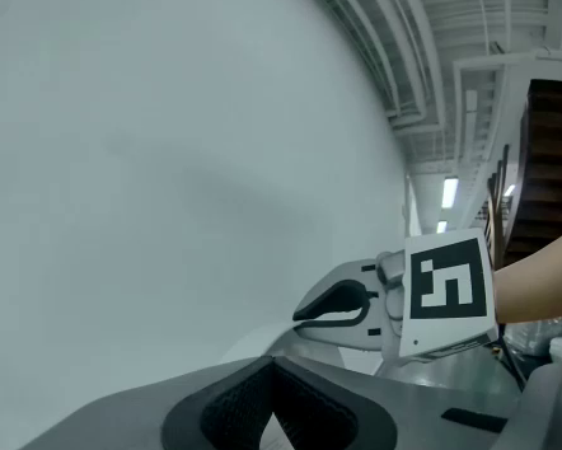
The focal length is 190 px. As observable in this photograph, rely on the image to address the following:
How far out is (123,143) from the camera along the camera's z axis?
192 mm

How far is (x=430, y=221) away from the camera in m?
4.009

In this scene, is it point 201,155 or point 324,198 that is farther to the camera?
point 324,198

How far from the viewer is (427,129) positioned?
65.20 inches

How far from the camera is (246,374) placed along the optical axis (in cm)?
7.1

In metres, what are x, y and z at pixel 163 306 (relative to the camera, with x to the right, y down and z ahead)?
(-0.156, 0.103, 0.210)

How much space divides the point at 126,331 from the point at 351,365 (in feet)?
3.068

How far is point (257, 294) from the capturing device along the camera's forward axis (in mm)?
341

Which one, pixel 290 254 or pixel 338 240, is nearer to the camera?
pixel 290 254

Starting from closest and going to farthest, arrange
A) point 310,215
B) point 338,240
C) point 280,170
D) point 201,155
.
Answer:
point 201,155 < point 280,170 < point 310,215 < point 338,240

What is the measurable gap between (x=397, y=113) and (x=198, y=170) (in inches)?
79.73

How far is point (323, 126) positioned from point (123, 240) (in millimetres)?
617

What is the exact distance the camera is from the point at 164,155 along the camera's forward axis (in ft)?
0.763

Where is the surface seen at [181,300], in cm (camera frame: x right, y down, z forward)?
(-13.9, 10.1, 23.1)

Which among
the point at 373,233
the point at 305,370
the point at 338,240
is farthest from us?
the point at 373,233

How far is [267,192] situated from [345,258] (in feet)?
1.391

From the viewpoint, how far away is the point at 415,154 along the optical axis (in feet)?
7.845

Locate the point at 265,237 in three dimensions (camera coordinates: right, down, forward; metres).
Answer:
(-0.030, 0.023, 0.369)

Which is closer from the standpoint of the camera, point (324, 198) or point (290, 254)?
point (290, 254)

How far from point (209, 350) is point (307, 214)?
0.373m

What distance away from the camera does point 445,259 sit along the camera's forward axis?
0.117 metres

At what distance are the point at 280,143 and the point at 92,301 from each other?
0.436 m

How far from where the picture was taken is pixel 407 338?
0.105 metres
